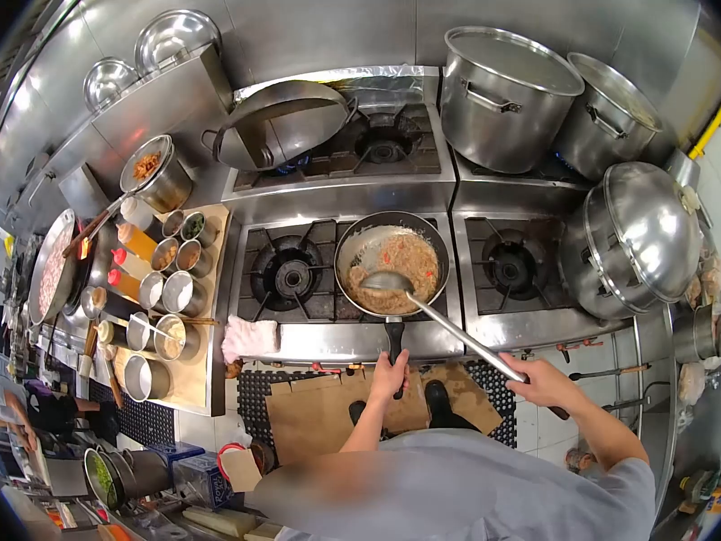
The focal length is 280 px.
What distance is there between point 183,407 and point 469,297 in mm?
875

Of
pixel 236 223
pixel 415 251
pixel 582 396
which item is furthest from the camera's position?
pixel 236 223

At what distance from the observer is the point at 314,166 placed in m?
0.770

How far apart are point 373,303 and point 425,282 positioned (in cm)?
14.4

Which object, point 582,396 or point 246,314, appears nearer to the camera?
point 582,396

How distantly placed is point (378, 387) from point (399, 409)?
78.9cm

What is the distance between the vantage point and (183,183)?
2.867 ft

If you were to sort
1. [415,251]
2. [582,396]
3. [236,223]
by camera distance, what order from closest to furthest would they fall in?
[582,396], [415,251], [236,223]

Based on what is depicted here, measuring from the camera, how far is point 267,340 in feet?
2.319

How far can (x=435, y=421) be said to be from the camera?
44.04 inches

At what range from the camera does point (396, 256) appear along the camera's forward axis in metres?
0.741

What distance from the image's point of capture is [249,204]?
2.889ft

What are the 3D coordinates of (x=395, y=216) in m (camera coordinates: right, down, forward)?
(0.095, -0.148, 0.757)

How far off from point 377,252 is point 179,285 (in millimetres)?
586

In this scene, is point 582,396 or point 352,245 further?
point 352,245

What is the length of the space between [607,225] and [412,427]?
1.125m

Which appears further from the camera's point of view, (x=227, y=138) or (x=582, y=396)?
(x=227, y=138)

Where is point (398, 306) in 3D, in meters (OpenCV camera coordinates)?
(0.093, 0.088, 0.682)

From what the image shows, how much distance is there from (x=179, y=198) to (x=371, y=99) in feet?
2.505

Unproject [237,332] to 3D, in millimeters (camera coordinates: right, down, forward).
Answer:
(-351, 175, 725)

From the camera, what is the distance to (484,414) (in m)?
1.175

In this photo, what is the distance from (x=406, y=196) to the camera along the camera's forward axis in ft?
2.890

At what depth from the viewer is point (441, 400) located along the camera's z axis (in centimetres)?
120.1
